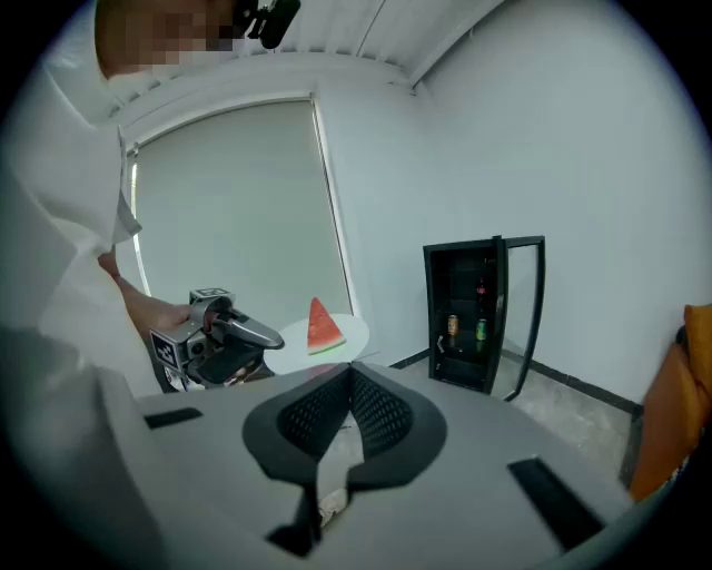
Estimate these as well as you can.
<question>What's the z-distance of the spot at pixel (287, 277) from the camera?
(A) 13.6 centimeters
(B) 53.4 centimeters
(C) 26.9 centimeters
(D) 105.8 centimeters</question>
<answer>D</answer>
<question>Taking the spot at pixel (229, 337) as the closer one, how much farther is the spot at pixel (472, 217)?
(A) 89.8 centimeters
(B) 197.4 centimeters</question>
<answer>A</answer>
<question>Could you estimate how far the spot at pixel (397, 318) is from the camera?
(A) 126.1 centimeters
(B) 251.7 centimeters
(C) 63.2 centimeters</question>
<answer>A</answer>
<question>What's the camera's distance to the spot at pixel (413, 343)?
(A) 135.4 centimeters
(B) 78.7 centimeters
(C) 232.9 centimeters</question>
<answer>A</answer>
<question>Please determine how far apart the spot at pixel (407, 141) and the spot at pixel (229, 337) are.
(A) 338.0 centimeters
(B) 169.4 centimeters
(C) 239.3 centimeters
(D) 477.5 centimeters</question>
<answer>B</answer>
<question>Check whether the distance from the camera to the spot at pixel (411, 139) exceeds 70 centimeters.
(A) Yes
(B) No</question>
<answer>A</answer>
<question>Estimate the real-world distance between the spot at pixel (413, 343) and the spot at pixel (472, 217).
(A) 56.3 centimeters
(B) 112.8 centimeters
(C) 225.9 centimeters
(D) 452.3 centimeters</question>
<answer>B</answer>
